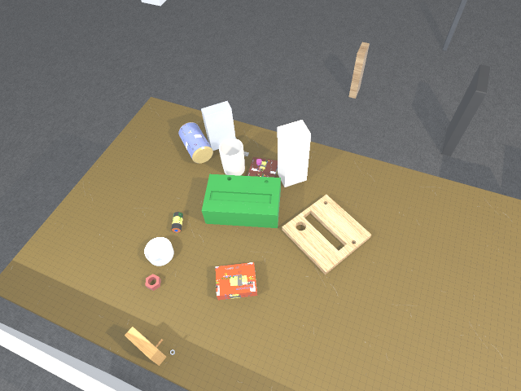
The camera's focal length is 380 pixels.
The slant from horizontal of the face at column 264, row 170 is 0°.
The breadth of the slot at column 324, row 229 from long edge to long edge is 2.9 cm.
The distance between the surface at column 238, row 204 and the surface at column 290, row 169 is 17.1 cm.
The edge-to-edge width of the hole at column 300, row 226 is 2.7 cm.
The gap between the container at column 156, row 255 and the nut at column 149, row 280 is 2.7 cm.
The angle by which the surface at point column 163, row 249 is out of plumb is 90°.
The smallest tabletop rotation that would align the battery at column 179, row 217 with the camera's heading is 4°.
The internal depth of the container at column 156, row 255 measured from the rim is 2.6 cm.
